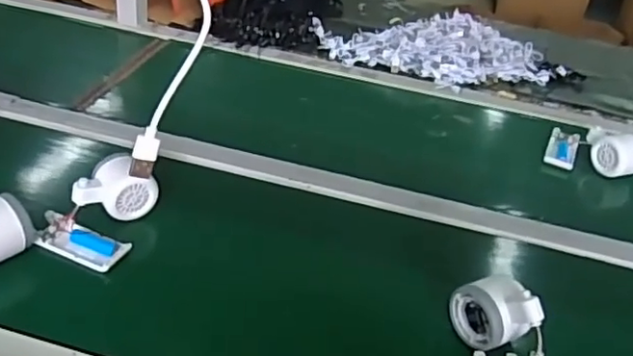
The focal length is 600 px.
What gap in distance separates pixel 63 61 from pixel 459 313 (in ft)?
6.55

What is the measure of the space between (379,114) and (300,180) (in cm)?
25.2

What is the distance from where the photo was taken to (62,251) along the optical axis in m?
0.59

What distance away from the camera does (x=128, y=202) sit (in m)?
0.63

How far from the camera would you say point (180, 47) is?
103.7 cm

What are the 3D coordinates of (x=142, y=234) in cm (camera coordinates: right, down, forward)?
(-19.1, 6.0, 65.9)

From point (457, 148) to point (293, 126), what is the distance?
0.798 feet

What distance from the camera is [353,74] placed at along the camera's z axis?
1.02 meters

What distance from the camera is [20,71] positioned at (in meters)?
2.22

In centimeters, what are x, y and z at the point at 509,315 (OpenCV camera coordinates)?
(16.7, 11.7, 53.7)

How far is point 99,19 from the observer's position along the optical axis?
1.06m

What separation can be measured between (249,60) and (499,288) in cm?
61.2

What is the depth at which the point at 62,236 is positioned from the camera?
1.971 ft

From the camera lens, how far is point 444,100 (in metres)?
1.00

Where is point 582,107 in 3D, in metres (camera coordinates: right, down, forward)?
(0.454, -0.124, 1.035)

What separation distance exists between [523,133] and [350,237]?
12.28 inches

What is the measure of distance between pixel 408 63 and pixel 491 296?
1.864 ft

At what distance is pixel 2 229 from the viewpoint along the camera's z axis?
55.0 centimetres
